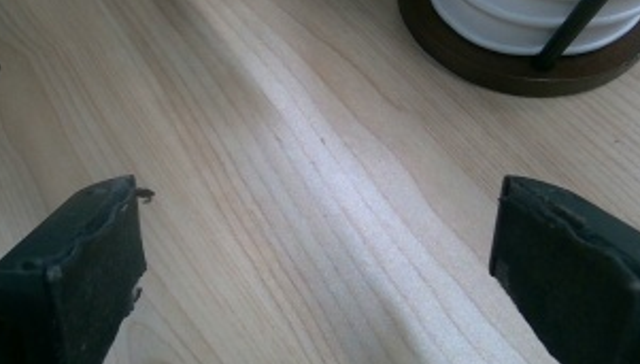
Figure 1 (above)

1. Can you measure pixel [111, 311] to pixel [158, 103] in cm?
13.0cm
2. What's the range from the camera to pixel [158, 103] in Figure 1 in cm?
19.0cm
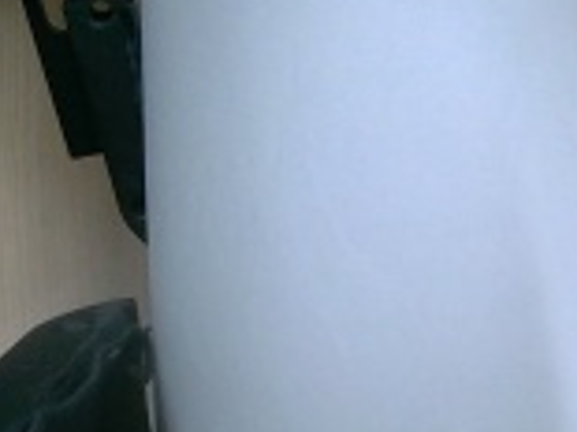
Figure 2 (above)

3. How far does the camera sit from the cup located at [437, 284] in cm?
6.9cm
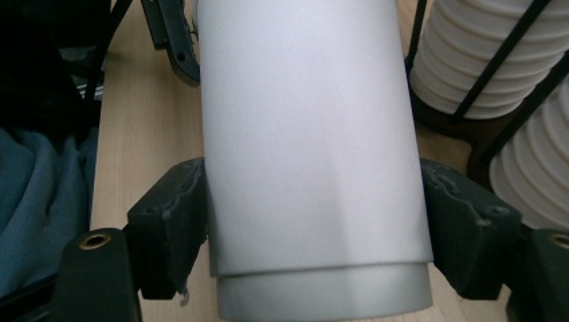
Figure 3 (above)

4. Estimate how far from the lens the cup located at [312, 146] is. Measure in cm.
7.5cm
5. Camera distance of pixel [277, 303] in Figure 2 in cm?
7.4cm
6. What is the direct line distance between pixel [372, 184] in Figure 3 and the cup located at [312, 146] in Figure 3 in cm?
1.8cm
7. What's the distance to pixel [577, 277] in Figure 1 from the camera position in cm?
7.8cm
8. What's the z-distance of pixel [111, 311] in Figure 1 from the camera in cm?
7.7cm
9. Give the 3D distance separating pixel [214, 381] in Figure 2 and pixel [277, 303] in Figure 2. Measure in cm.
1.0cm
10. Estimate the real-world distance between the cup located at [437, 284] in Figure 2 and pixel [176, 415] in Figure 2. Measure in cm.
2.9cm
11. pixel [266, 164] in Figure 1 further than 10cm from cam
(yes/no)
yes
